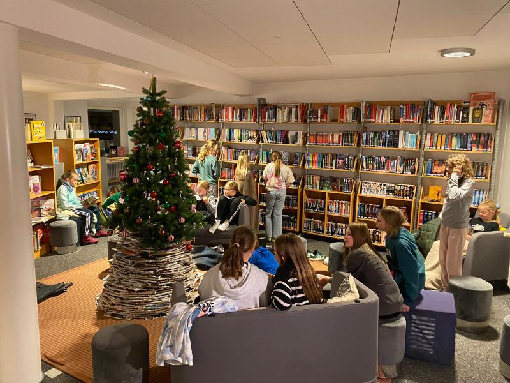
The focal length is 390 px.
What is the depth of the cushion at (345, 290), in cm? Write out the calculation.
Edges: (350, 274), (327, 303)
Physical span across the line of sight ≈ 25.6 cm
Span in the image = √((350 − 327)² + (303 − 274)²) = 37 px
Distance from the camera = focal length × physical span / span in the image = 390 × 25.6 / 37 = 269.8 cm
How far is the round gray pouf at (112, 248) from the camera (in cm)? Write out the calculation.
Edges: (117, 234), (108, 260)
Physical span across the line of sight ≈ 37.4 cm
Span in the image = √((117 − 108)² + (260 − 234)²) = 28 px
Distance from the camera = focal length × physical span / span in the image = 390 × 37.4 / 28 = 520.9 cm
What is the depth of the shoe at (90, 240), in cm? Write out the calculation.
Edges: (81, 241), (98, 239)
Physical span across the line of sight ≈ 29.0 cm
Span in the image = √((98 − 81)² + (241 − 239)²) = 17 px
Distance from the camera = focal length × physical span / span in the image = 390 × 29.0 / 17 = 665.3 cm
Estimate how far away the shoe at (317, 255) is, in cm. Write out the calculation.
Edges: (308, 256), (324, 256)
Physical span across the line of sight ≈ 24.8 cm
Span in the image = 324 − 308 = 16 px
Distance from the camera = focal length × physical span / span in the image = 390 × 24.8 / 16 = 604.5 cm
